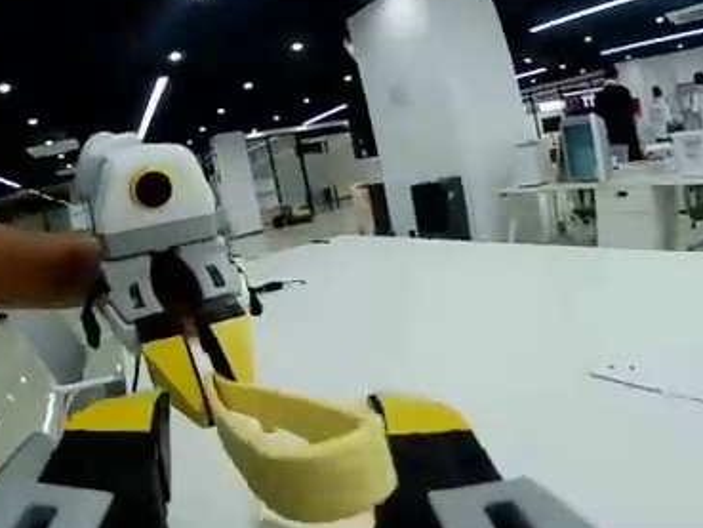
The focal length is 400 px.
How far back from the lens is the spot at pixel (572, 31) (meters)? 4.47 meters
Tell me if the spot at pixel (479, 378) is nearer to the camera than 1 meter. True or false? true
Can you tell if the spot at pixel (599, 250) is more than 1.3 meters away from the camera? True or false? false
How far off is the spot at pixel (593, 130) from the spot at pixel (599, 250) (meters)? 1.46 meters
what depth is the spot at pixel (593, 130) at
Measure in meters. 2.00 meters
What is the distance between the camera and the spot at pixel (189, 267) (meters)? 0.23 meters
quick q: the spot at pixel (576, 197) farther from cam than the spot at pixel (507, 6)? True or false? false
